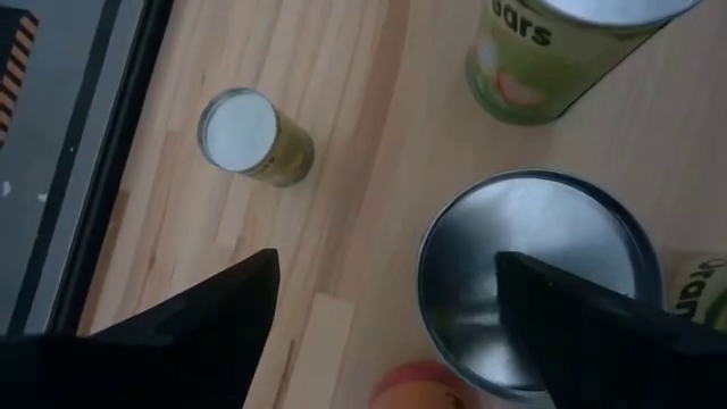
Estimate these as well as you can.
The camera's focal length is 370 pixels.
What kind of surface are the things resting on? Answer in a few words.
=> a light wooden tabletop
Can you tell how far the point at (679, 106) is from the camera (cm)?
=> 32.6
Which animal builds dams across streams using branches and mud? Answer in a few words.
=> the beaver
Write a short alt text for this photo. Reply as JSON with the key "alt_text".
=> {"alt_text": "Looking down past two dark gripper fingers at several cans and a round metal object on striped wood"}
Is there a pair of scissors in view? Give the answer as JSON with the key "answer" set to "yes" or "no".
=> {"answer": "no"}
